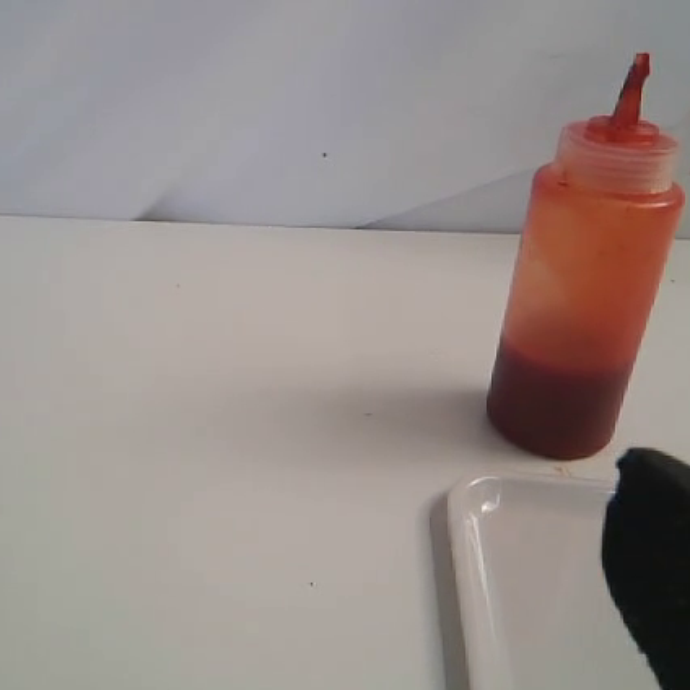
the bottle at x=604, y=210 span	8.2 inches
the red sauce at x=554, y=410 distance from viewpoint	17.2 inches
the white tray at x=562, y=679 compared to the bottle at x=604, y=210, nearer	The white tray
